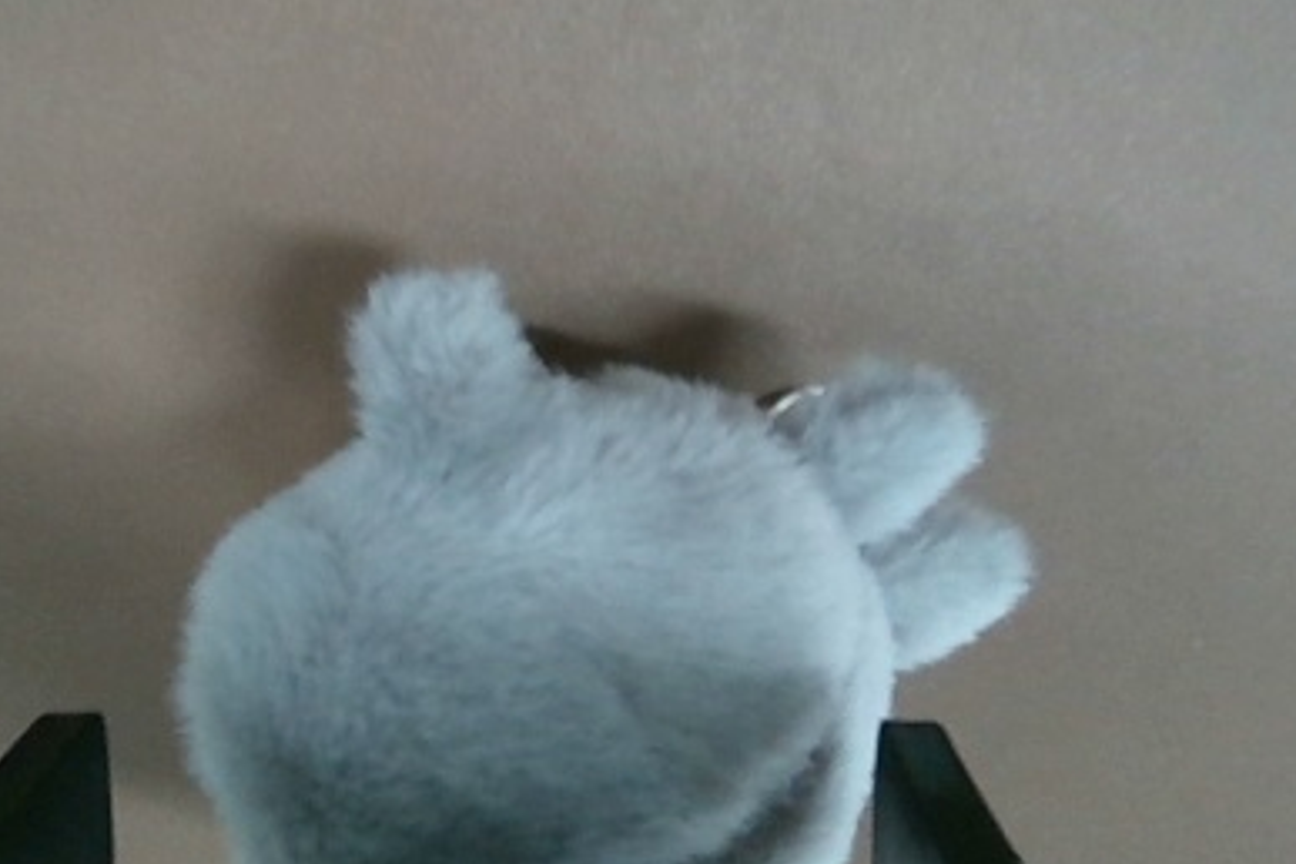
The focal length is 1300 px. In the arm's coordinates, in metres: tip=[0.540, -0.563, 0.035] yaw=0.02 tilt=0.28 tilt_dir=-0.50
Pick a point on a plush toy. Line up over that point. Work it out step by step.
Plush toy: at (537, 681)
Going straight down, the gripper lands at: (491, 793)
Gap right in the image ≈ 0.003 m
Gap up in the image ≈ 0.024 m
Image right, in the arm's axes = (cos(yaw), sin(yaw)) = (cos(0.02), sin(0.02)) = (1.000, 0.020)
Image up, in the arm's axes = (-sin(yaw), cos(yaw)) = (-0.020, 1.000)
Move = gap right × image right + gap up × image up = 0.003 × (1.000, 0.020) + 0.024 × (-0.020, 1.000) = (0.003, 0.024) m
Target = tip + move = (0.540, -0.563) + (0.003, 0.024) = (0.543, -0.539) m
Distance to move = √(0.003² + 0.024²) = 0.024 m
Lined up already (within 0.02 m)? 0.024 ≥ 0.02, so no
